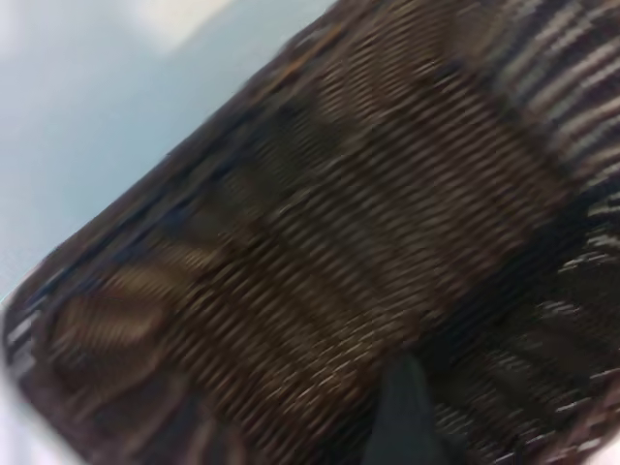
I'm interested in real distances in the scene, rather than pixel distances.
Measured point to point, the spot at (391, 108) and the spot at (343, 407) are 17 centimetres apart.
Measured point to point, the spot at (361, 400) and the spot at (97, 225) are 17 centimetres apart.
Measured point to point, the spot at (310, 252) and the spot at (316, 139) are 6 centimetres apart.
The depth at the spot at (194, 416) is 26 centimetres.
In camera coordinates, the spot at (310, 252) has a depth of 27 centimetres.
Seen from the camera, the spot at (97, 225) lies at a depth of 25 centimetres.
From the viewpoint of this photo, the spot at (391, 108) is 28 centimetres away.
